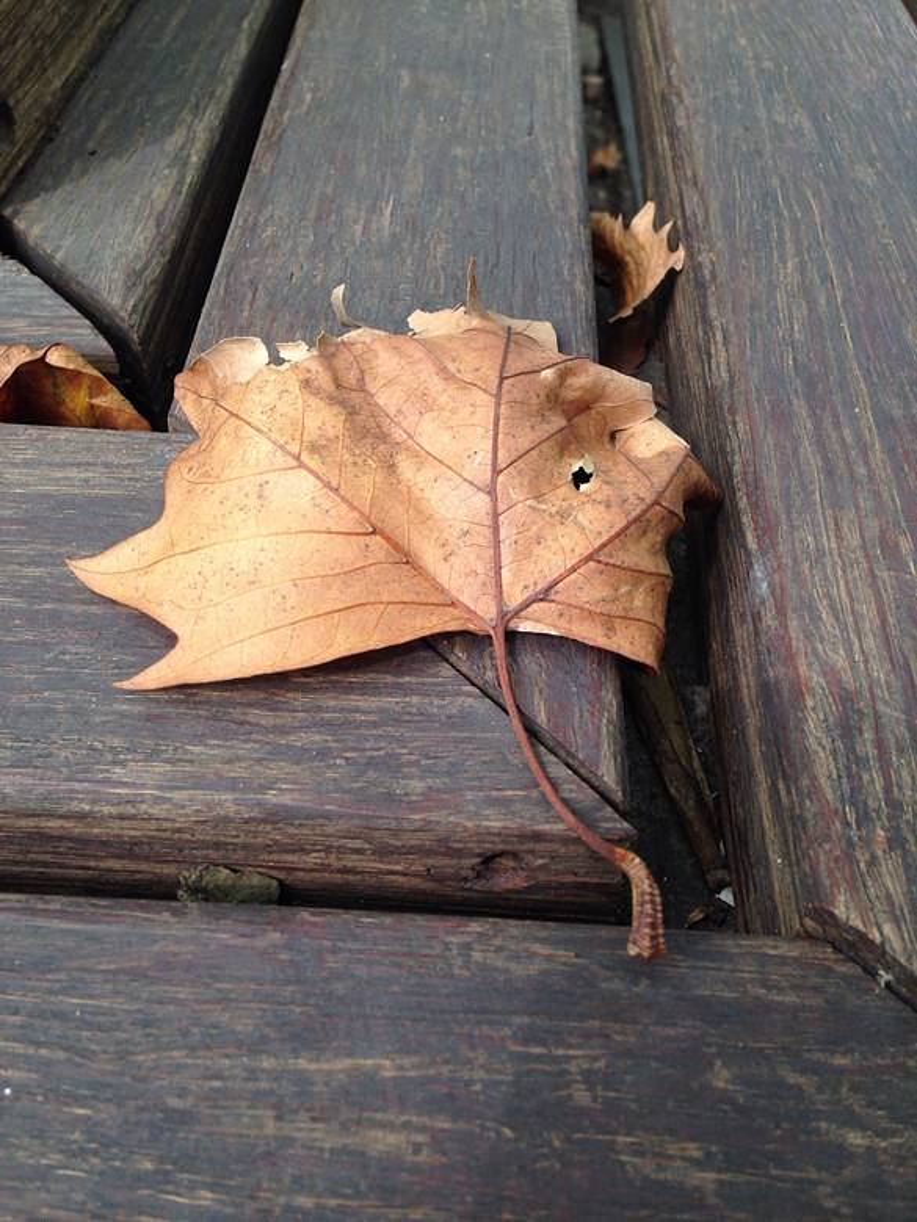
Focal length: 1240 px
the leaf stem at (599, 845) distance from the broken leaf scrap at (634, 256):
24.0 cm
true width of the curled dry leaf piece at (411, 509):
15.4 cm
width of the broken leaf scrap at (634, 256) in scene:
3.0 cm
the broken leaf scrap at (634, 256) vs the curled dry leaf piece at (411, 509) closest:
the curled dry leaf piece
